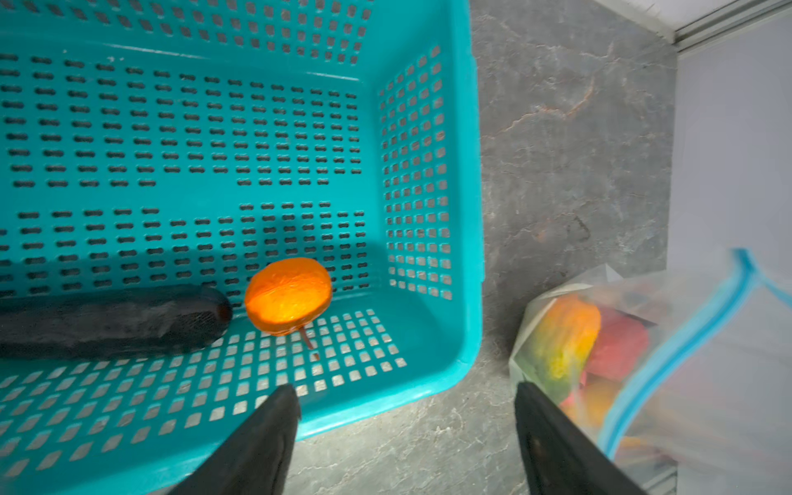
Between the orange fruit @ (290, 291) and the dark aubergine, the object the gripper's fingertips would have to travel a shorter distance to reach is the orange fruit.
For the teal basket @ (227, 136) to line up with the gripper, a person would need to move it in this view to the right.
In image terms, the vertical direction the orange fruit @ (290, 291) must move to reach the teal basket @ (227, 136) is up.
